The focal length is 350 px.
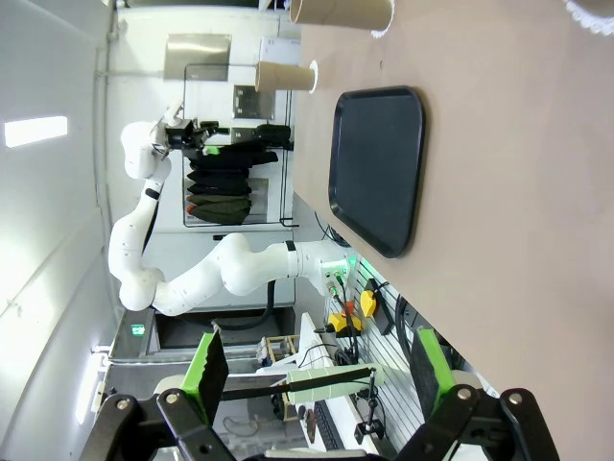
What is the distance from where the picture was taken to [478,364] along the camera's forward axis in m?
0.347

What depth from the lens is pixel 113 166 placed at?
152.05 inches

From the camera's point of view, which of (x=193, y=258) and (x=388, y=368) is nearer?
(x=388, y=368)

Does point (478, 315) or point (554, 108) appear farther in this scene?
point (478, 315)

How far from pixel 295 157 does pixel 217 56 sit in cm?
351.9

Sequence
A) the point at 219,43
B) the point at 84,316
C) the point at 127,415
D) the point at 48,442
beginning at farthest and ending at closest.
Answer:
the point at 219,43
the point at 84,316
the point at 48,442
the point at 127,415

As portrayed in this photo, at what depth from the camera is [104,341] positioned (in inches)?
140.61

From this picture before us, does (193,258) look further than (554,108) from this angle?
Yes

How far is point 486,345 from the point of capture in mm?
337

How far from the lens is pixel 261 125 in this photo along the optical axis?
163.32 inches

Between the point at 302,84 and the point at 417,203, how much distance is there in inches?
23.23

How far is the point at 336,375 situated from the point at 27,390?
2.488 metres

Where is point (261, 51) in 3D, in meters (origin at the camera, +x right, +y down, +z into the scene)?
(-0.563, -2.251, 3.707)

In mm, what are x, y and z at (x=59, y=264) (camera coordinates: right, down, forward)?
(-2262, 219, 2595)

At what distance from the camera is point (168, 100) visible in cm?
380.8

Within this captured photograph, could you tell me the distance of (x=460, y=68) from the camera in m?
0.356

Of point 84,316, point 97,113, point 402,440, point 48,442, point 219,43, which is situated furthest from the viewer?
point 219,43

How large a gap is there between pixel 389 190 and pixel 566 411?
0.407 m

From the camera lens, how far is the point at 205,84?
3867mm

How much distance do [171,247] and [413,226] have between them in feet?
13.952

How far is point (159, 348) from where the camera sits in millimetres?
4947

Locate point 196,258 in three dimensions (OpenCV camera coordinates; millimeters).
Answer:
(-1468, 240, 4382)

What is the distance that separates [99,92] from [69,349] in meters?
2.873
